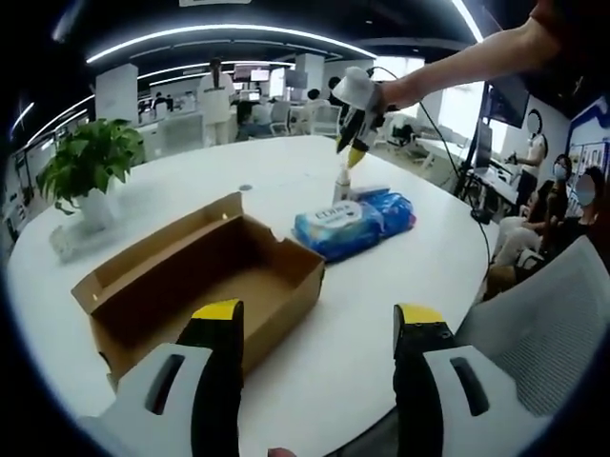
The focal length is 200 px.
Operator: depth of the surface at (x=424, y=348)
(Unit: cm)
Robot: 6.2 cm.
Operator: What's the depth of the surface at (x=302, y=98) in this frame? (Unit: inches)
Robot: 139.4 in.
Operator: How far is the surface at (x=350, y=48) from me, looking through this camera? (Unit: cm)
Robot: 409.0 cm.
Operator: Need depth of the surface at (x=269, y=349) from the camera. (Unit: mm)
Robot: 204 mm.
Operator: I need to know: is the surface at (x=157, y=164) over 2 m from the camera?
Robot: No.
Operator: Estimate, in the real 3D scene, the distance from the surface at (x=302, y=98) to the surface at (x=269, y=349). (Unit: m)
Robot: 4.238 m.
